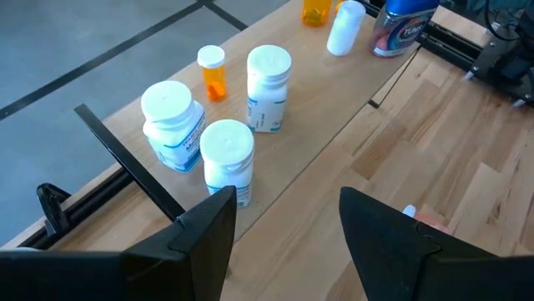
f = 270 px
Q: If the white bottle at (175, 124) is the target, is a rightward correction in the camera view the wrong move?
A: yes
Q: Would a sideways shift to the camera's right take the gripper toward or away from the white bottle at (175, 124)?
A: away from
